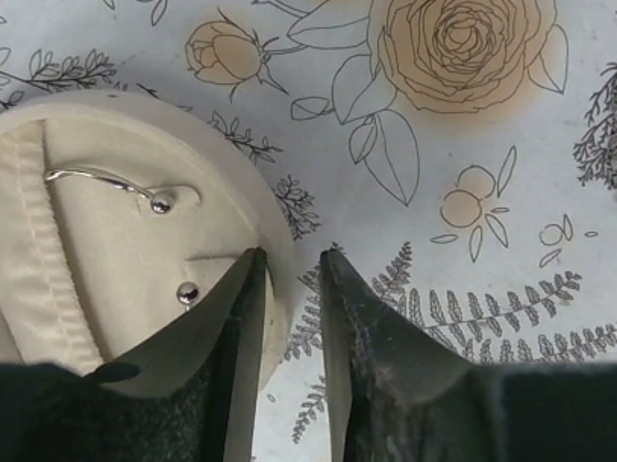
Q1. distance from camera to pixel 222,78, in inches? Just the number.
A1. 5.8

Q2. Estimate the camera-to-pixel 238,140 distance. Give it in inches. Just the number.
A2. 6.1

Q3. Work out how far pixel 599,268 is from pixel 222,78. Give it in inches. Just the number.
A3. 4.3

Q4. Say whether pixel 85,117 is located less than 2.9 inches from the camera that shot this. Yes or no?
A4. No

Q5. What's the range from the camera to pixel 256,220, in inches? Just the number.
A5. 5.6

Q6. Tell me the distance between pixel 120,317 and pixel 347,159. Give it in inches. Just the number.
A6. 3.0

